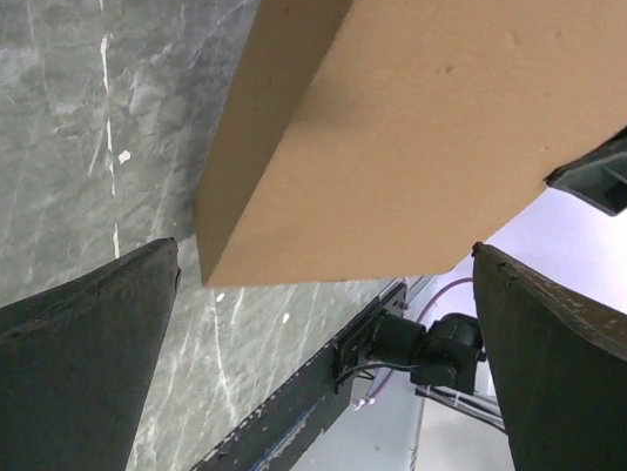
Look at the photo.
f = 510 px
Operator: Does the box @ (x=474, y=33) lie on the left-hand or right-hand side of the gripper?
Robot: right
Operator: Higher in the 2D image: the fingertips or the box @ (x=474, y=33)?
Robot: the box @ (x=474, y=33)
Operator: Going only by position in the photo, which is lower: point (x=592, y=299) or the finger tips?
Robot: point (x=592, y=299)
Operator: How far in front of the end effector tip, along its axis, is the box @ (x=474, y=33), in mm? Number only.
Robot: 67
